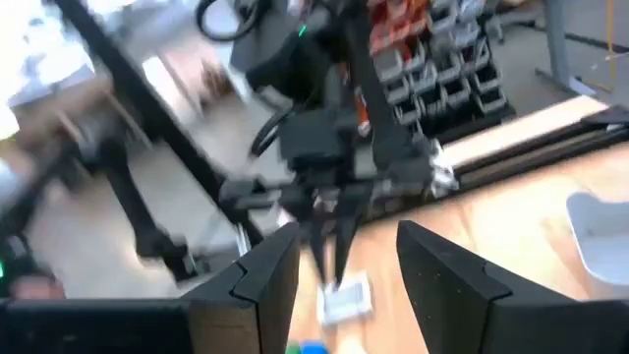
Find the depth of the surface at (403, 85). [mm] 2101
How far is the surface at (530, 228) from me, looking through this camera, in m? 0.474
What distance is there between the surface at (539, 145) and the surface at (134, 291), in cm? 314.9
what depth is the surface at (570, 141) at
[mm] 554
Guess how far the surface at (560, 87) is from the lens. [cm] 218.5
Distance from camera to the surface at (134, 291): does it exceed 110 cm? Yep.
